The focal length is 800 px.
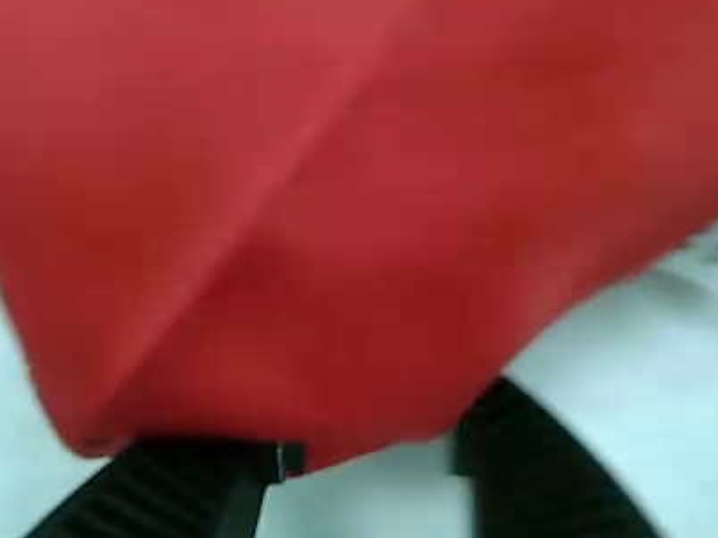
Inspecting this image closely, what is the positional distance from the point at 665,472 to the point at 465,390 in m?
0.03

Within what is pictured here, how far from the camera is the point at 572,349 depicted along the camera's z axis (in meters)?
0.12

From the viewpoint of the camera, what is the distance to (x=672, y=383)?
11.6 centimetres

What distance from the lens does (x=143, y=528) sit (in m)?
0.09

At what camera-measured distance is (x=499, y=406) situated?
0.375 ft

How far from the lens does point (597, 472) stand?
0.10 metres

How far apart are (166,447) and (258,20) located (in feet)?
0.19

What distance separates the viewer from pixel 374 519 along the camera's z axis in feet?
0.44

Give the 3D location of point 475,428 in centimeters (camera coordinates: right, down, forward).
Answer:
(1.6, 2.2, 11.0)

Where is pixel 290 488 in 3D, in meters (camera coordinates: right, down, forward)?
(-0.012, 0.038, 0.138)

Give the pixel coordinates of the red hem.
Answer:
(309, 429)

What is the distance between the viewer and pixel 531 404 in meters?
0.11

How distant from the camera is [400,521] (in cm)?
13.4

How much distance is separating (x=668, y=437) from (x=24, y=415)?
112 millimetres
